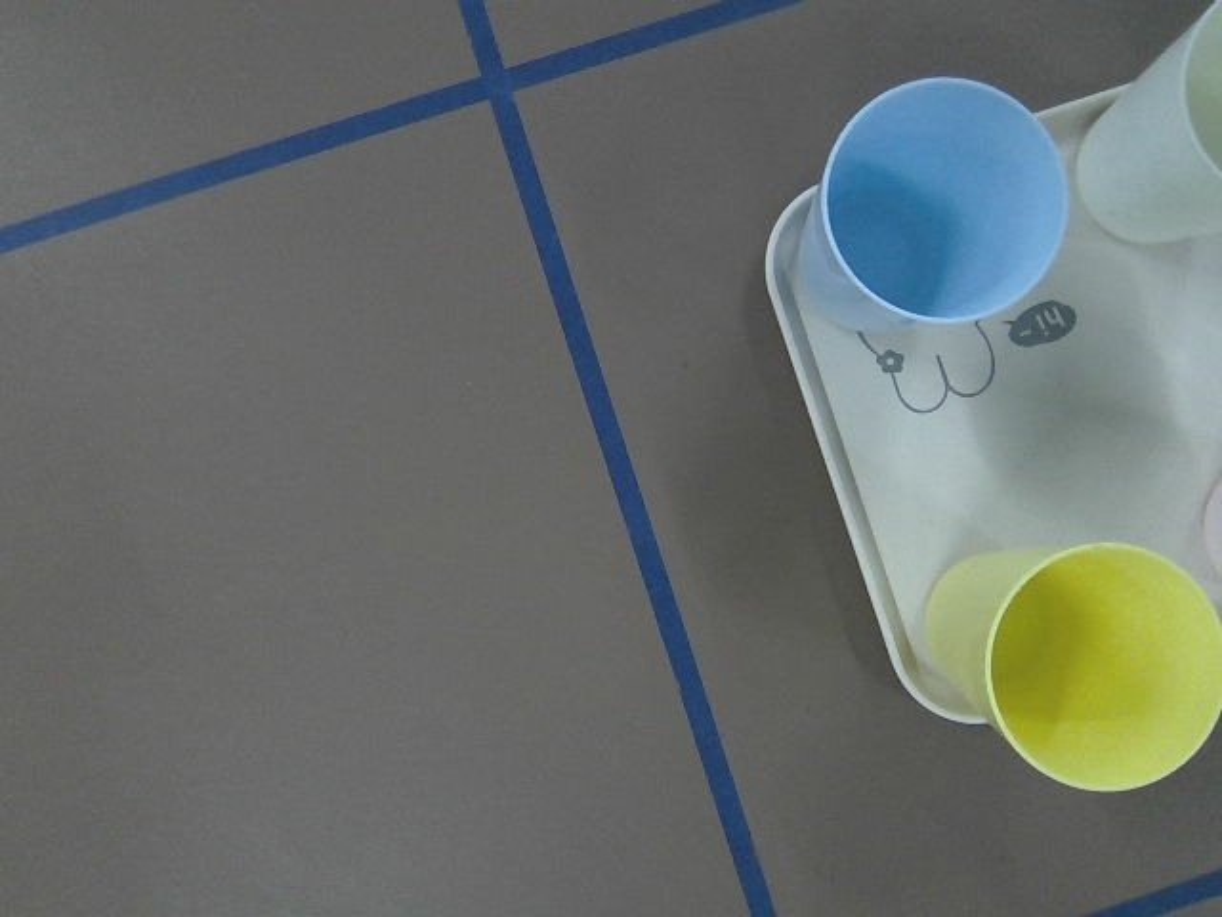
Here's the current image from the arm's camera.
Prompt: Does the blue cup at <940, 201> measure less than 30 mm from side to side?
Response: No

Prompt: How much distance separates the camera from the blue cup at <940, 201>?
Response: 13.3 in

